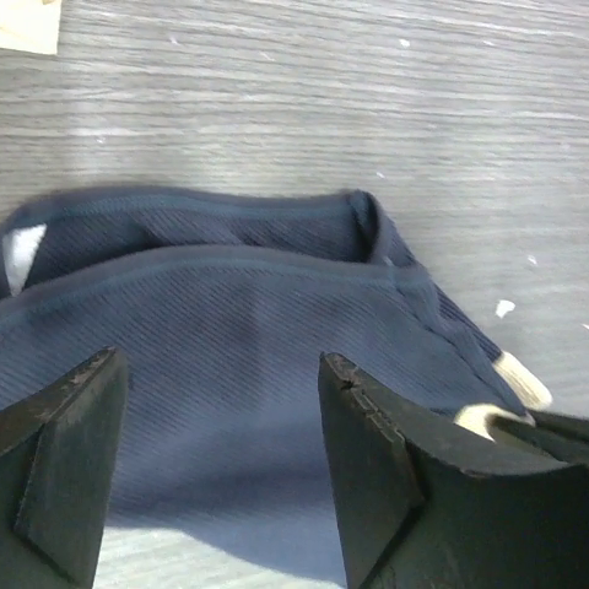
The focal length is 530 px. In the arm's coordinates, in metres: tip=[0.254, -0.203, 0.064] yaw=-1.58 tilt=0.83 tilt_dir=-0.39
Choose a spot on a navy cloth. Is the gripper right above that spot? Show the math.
Navy cloth: pixel (227, 285)
Spot straight below the gripper: (177, 335)
Error right in the image ~ 0.017 m
Error up in the image ~ 0.018 m
Image right, in the arm's axes = (cos(yaw), sin(yaw)) = (cos(-1.58), sin(-1.58)) = (-0.009, -1.000)
Image up, in the arm's axes = (-sin(yaw), cos(yaw)) = (1.000, -0.009)
Move = error right * image right + error up * image up = 0.017 * (-0.009, -1.000) + 0.018 * (1.000, -0.009) = (0.018, -0.017) m
Goal = tip + move = (0.254, -0.203) + (0.018, -0.017) = (0.272, -0.220) m
Length of the move = sqrt(0.018**2 + (-0.017)**2) = 0.025 m
Lined up (within 0.02 m)? 0.025 >= 0.02, so no
